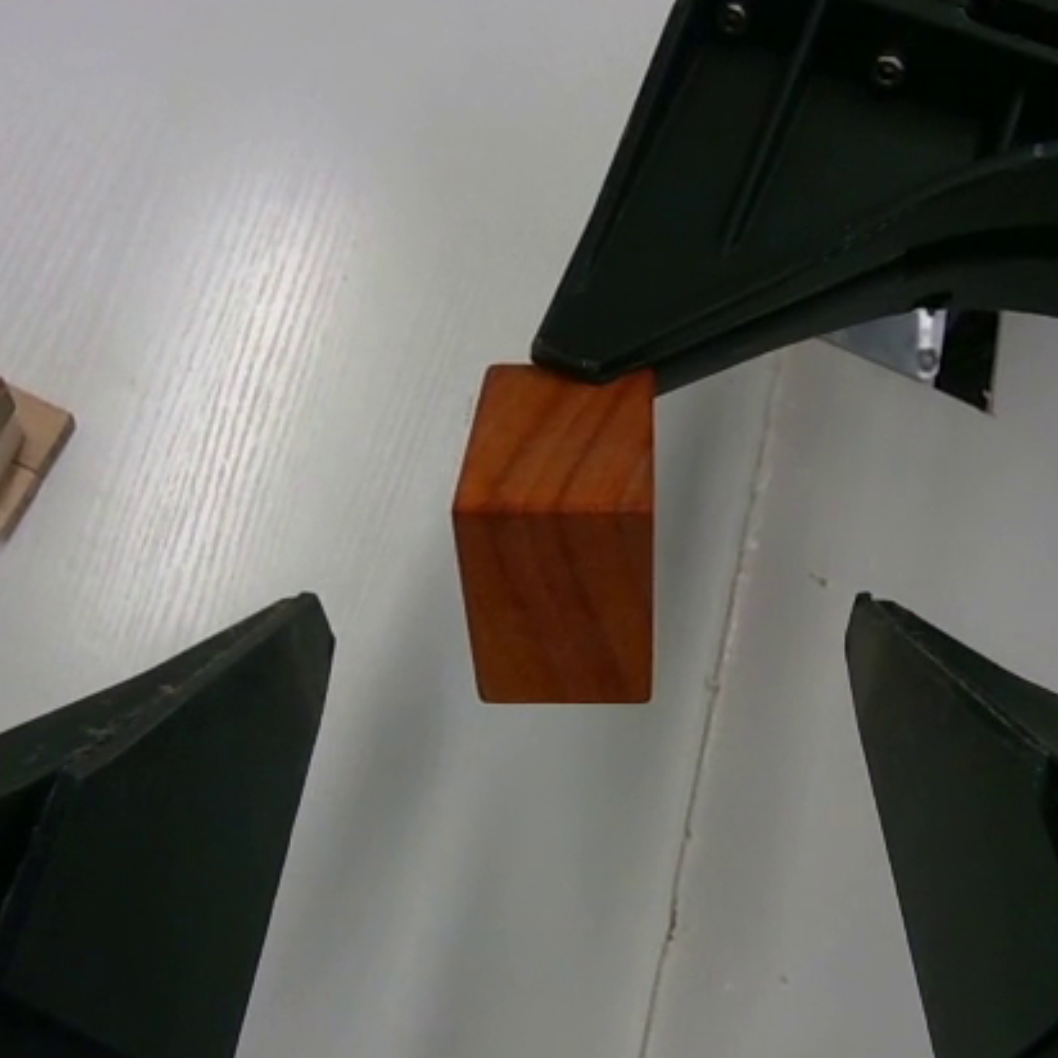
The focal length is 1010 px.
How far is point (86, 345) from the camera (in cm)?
38.1
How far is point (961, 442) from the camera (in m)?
0.533
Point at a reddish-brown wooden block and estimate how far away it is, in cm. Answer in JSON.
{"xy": [553, 504], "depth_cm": 14.5}
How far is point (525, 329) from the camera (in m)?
0.454
